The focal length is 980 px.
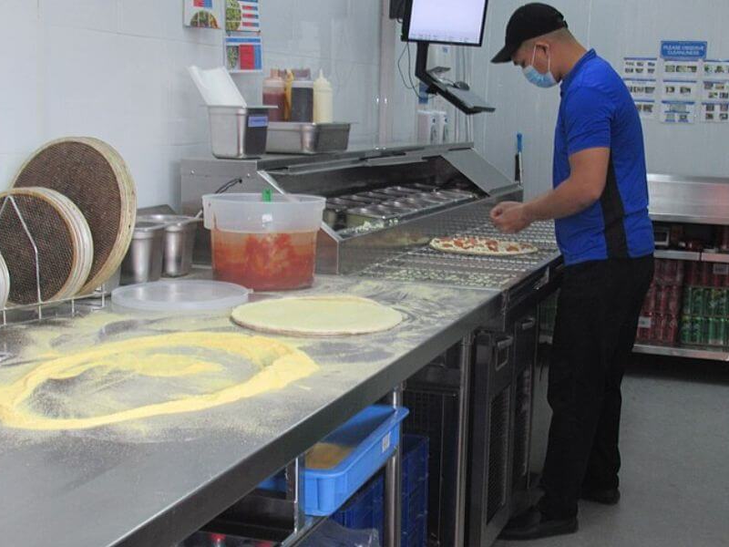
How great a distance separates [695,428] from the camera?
435 cm

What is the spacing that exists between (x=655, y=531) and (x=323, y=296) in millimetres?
1603

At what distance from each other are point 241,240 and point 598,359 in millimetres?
1213

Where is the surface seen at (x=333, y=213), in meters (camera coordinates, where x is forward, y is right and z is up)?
(3.08, -0.10, 0.19)

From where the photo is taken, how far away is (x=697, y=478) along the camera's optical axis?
3.77m

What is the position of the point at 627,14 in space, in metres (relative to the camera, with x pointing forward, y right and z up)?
(5.64, 1.51, 1.49)

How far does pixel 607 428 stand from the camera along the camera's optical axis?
11.3 ft

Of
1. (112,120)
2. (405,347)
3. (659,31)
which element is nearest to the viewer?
(405,347)

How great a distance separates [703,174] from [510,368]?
3.17 metres

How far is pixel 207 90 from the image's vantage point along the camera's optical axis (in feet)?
9.65

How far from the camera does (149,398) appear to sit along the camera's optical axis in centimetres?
159

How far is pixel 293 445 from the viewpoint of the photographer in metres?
1.48

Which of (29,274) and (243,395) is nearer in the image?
(243,395)

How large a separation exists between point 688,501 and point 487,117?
3050 mm

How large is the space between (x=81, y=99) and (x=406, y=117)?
2695 millimetres

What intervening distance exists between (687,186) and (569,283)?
7.86 feet

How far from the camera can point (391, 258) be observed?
312 cm

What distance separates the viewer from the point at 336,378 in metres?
1.74

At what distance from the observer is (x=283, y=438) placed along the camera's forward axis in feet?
4.75

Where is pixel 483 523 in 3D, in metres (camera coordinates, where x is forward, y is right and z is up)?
(2.88, 0.35, -0.73)

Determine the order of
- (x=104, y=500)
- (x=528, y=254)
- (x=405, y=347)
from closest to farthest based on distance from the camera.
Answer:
(x=104, y=500)
(x=405, y=347)
(x=528, y=254)

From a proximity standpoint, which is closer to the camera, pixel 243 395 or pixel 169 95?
pixel 243 395

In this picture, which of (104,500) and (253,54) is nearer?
(104,500)
